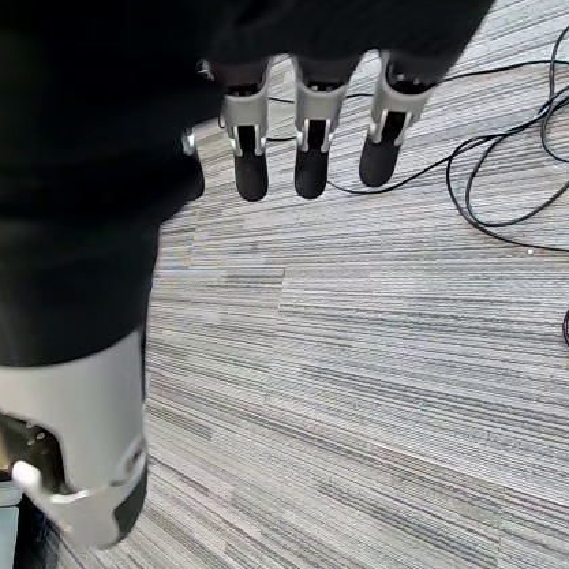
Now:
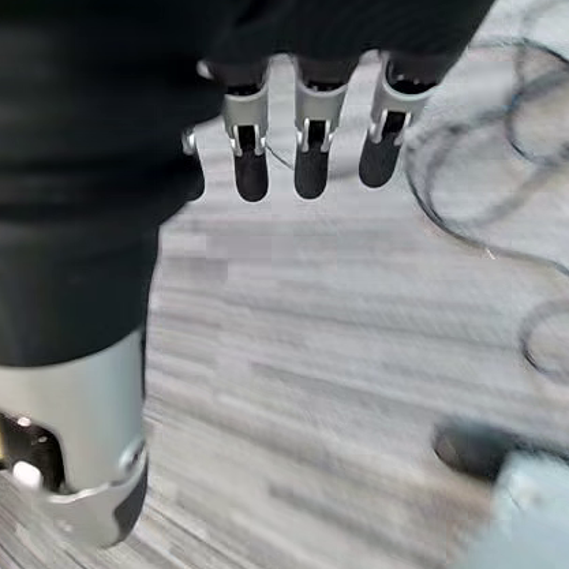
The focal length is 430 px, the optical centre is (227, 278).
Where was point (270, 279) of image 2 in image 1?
[320, 287]
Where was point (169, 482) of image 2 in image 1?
[224, 483]
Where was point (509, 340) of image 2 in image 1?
[551, 331]
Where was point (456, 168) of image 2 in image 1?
[493, 175]
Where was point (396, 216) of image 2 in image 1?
[438, 223]
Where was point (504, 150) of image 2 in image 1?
[538, 155]
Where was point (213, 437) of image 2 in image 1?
[266, 438]
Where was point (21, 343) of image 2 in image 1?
on the gripper
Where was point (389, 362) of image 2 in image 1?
[434, 359]
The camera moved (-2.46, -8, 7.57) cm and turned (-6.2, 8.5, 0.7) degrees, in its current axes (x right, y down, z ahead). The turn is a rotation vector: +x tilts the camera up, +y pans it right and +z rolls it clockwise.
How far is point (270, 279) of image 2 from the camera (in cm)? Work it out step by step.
Match in image 1: (320, 287)
Lens distortion: small
With the camera's turn undone = (320, 287) rotated by (6.2, -8.5, -0.7) degrees = (255, 240)
Disparity in y = 240 - 279 = -39 px
Pixels from centre = 240 - 278 = -38 px
Depth = (focal length · move down - pixels from centre · move ahead) / disparity = (430 · (-8) - (-38) · 7.57) / (-39) = (-3440 - (-287.66)) / (-39) = -3152.34 / (-39) = 80.8 cm
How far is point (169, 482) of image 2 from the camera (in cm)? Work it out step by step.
Match in image 1: (224, 483)
Lens distortion: small
With the camera's turn undone = (224, 483) rotated by (6.2, -8.5, -0.7) degrees = (163, 431)
Disparity in y = 431 - 482 = -51 px
Pixels from centre = 431 - 278 = 153 px
Depth = (focal length · move down - pixels from centre · move ahead) / disparity = (430 · (-8) - 153 · 7.57) / (-51) = (-3440 - 1158.21) / (-51) = -4598.21 / (-51) = 90.2 cm
